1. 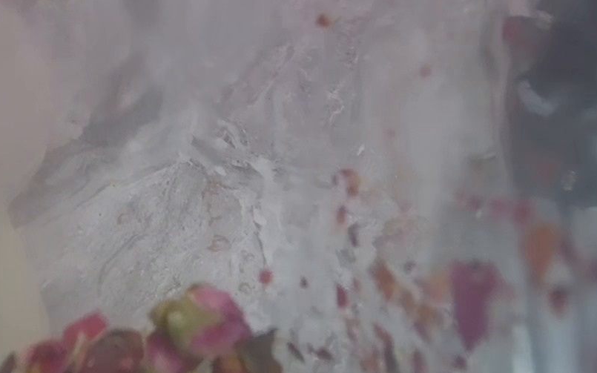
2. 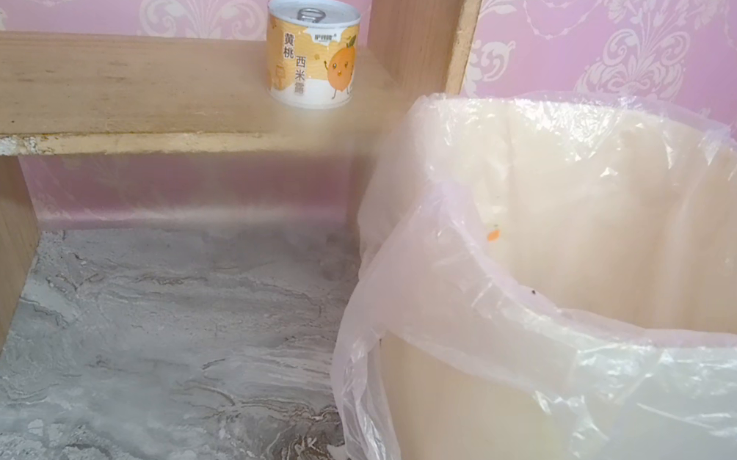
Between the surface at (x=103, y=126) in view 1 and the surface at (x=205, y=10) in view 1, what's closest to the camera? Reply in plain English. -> The surface at (x=103, y=126) in view 1 sits closer.
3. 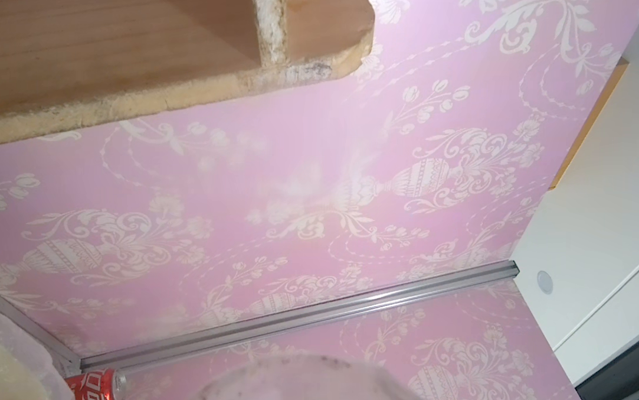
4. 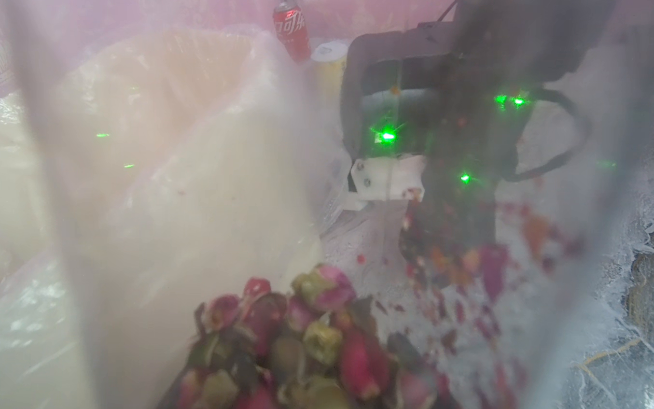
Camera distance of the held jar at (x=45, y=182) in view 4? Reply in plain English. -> Maybe 0.245 meters.
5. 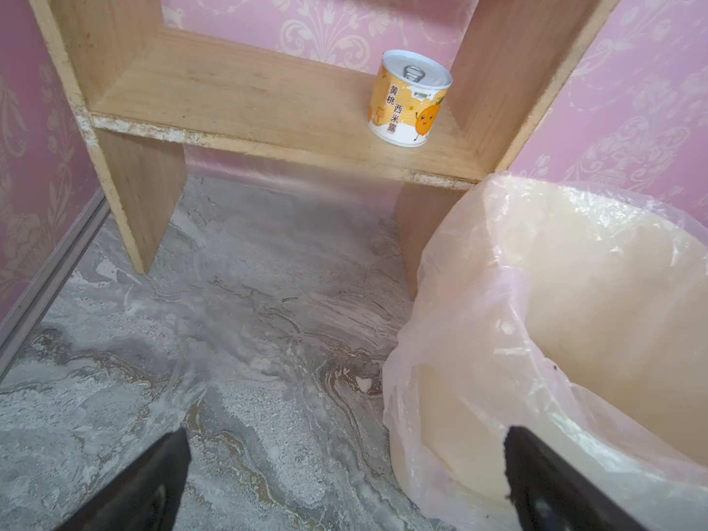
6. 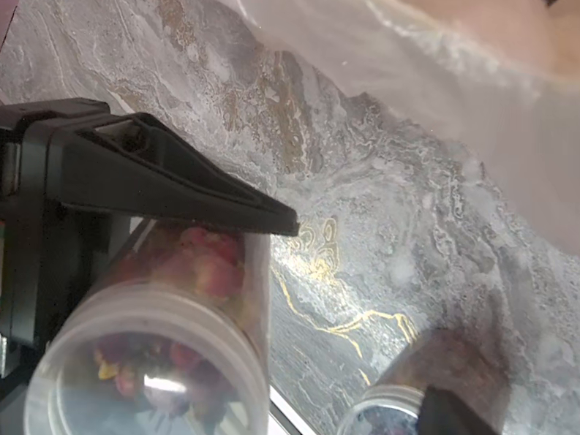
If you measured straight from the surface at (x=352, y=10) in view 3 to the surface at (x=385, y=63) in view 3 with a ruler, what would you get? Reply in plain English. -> 0.279 meters or so.
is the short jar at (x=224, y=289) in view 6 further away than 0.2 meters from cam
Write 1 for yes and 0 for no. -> 0
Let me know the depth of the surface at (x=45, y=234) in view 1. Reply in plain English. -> 0.332 meters.
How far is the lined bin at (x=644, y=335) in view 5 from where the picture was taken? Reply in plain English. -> It's 0.304 meters away.
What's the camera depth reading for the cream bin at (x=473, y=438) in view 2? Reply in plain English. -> Its depth is about 0.223 meters.
